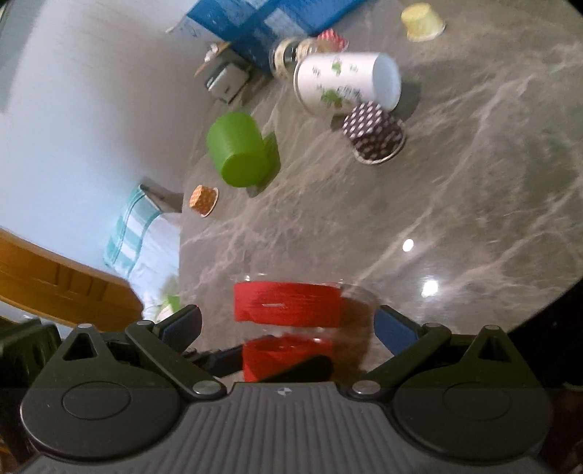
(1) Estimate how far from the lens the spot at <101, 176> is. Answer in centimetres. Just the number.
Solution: 76
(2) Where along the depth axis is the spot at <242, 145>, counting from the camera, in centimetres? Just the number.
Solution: 30
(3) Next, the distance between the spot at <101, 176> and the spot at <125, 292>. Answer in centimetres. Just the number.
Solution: 121
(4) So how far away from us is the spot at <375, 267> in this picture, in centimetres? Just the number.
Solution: 18
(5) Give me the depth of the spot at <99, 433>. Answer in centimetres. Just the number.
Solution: 3
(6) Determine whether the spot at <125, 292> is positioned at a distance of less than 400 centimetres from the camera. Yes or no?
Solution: yes
